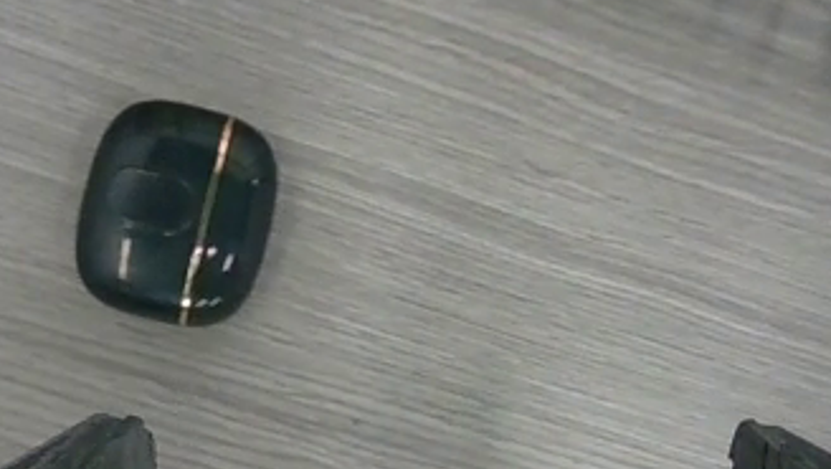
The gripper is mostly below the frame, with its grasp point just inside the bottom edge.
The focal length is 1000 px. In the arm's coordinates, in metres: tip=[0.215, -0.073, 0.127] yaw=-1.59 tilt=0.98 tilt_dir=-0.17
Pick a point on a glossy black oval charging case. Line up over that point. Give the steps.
Glossy black oval charging case: at (176, 211)
Going straight down, the gripper lands at: (349, 438)
Offset right in the image ≈ -0.044 m
Offset up in the image ≈ 0.052 m
Image right, in the arm's axes = (cos(yaw), sin(yaw)) = (cos(-1.59), sin(-1.59)) = (-0.019, -1.000)
Image up, in the arm's axes = (-sin(yaw), cos(yaw)) = (1.000, -0.019)
Move = offset right × image right + offset up × image up = -0.044 × (-0.019, -1.000) + 0.052 × (1.000, -0.019) = (0.053, 0.043) m
New position = tip + move = (0.215, -0.073) + (0.053, 0.043) = (0.268, -0.030) m
Length of the move = √(0.053² + 0.043²) = 0.068 m
Lined up before the move (within 0.02 m)? 0.068 ≥ 0.02, so no
